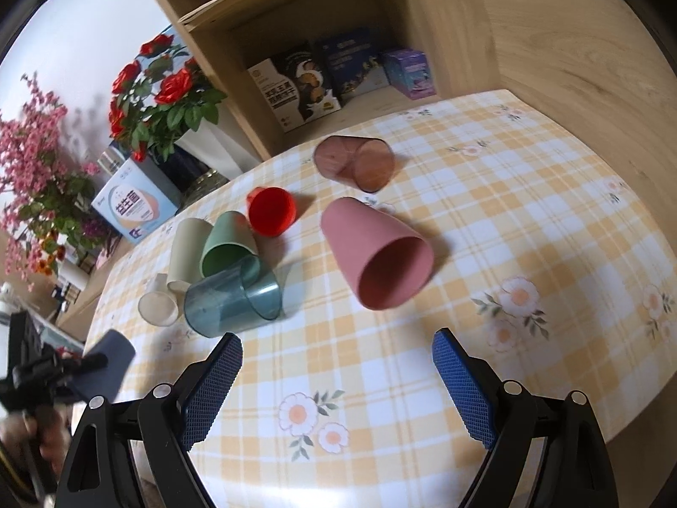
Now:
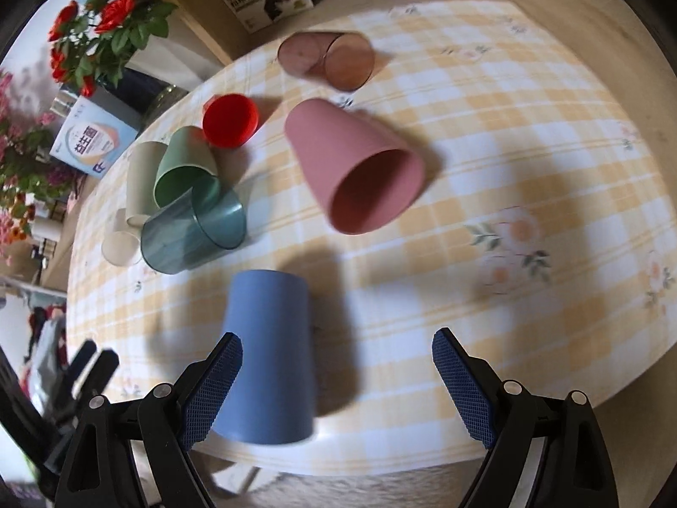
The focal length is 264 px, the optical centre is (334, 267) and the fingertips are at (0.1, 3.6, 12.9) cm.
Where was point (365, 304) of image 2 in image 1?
[386, 370]
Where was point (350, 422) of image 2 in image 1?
[366, 475]
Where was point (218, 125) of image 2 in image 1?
[261, 215]
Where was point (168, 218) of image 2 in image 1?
[209, 287]
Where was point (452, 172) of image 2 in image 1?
[458, 256]
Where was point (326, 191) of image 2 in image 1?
[355, 271]
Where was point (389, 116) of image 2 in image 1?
[406, 213]
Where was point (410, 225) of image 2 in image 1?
[424, 303]
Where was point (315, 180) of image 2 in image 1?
[346, 264]
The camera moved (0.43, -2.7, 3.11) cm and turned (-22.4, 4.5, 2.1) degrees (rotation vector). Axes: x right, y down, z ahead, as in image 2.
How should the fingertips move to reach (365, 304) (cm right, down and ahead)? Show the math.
In image 1: (386, 370)
Lens distortion: too large to triangulate
Depth ≈ 18.5 cm
Right of the camera = (x − centre x) × depth / focal length = (365 − 334) × 18.5 / 264 = 2.2 cm
Down from the camera = (y − centre y) × depth / focal length = (304 − 267) × 18.5 / 264 = 2.6 cm
Offset = (right, down, depth) − fingertips = (2.2, 2.6, 18.5) − (0.1, 3.6, 12.9) = (2.1, -1.0, 5.6) cm
Is that point where the fingertips would close? no
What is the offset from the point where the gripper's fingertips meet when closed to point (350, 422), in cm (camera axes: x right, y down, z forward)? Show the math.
In image 1: (366, 475)
Lens distortion: too large to triangulate
Depth ≈ 16.8 cm
Right of the camera ≈ 1.1 cm
Down from the camera ≈ 11.3 cm
Offset = (right, down, depth) − fingertips = (1.1, 11.3, 16.8) − (0.1, 3.6, 12.9) = (1.0, 7.7, 3.9) cm
Is that point where the fingertips would close? no
